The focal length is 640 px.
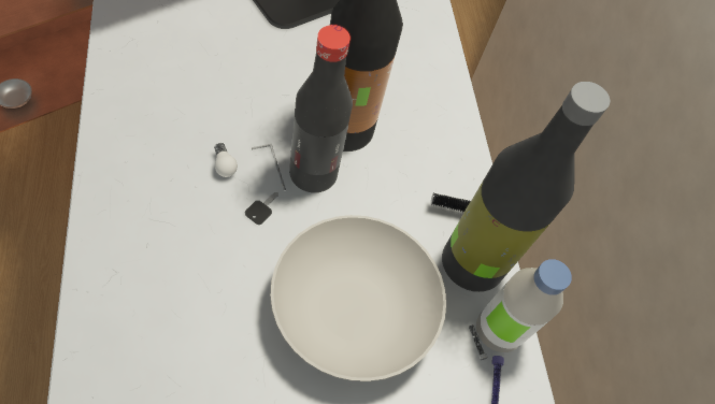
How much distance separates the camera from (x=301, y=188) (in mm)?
774

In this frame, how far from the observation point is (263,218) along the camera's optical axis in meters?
0.745

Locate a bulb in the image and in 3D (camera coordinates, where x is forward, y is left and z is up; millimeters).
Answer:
[225,161], at (749, 156, 47)

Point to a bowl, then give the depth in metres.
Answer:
[358,298], 0.711 metres

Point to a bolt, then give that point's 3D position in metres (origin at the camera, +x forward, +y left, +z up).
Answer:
(496, 384), at (0.680, -0.145, -0.191)

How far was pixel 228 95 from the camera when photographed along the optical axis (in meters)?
0.832

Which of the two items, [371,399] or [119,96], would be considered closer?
[371,399]

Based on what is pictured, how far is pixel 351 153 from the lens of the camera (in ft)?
2.667

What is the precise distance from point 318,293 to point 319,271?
0.026 metres

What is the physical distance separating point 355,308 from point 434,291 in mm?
89

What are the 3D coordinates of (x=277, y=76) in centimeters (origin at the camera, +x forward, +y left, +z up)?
(85.9, 10.7, 16.8)

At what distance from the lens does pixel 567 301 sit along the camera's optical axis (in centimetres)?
129.1

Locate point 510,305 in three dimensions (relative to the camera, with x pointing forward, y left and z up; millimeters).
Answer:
(630, -147, -101)

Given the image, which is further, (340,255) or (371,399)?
(340,255)

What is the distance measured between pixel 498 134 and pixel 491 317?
993mm

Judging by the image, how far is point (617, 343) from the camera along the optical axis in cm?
112.4

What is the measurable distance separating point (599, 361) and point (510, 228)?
69.3cm

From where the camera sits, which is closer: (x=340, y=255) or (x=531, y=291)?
(x=531, y=291)

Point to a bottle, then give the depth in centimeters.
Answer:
(524, 305), 61.5 centimeters

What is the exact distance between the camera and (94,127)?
77.9cm

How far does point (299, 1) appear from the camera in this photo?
3.020ft
